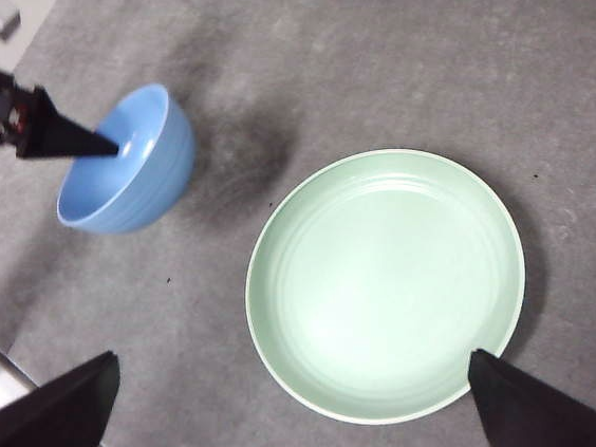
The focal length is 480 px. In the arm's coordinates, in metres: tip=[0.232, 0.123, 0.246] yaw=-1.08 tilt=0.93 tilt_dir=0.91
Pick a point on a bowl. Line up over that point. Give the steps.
Bowl: at (131, 183)
Where the gripper would land: (460, 439)
Offset right in the picture: about -0.171 m
Offset up in the picture: about 0.156 m
Picture right, in the arm's axes = (cos(yaw), sin(yaw)) = (cos(-1.08), sin(-1.08)) = (0.471, -0.882)
Picture up, in the arm's axes = (-sin(yaw), cos(yaw)) = (0.882, 0.471)
Move = offset right * picture right + offset up * picture up = -0.171 * (0.471, -0.882) + 0.156 * (0.882, 0.471) = (0.057, 0.224) m
New position = tip + move = (0.232, 0.123) + (0.057, 0.224) = (0.289, 0.347) m
Distance to move = sqrt(0.057^2 + 0.224^2) = 0.231 m
Lined up before moving (within 0.02 m)? 0.231 >= 0.02, so no
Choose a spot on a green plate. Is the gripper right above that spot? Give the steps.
Green plate: at (387, 267)
Where the gripper would land: (460, 439)
Offset right in the picture: about -0.033 m
Offset up in the picture: about 0.118 m
Picture right, in the arm's axes = (cos(yaw), sin(yaw)) = (cos(-1.08), sin(-1.08)) = (0.471, -0.882)
Picture up, in the arm's axes = (-sin(yaw), cos(yaw)) = (0.882, 0.471)
Move = offset right * picture right + offset up * picture up = -0.033 * (0.471, -0.882) + 0.118 * (0.882, 0.471) = (0.089, 0.085) m
New position = tip + move = (0.232, 0.123) + (0.089, 0.085) = (0.321, 0.208) m
Distance to move = sqrt(0.089^2 + 0.085^2) = 0.123 m
Lined up (within 0.02 m)? 0.123 >= 0.02, so no
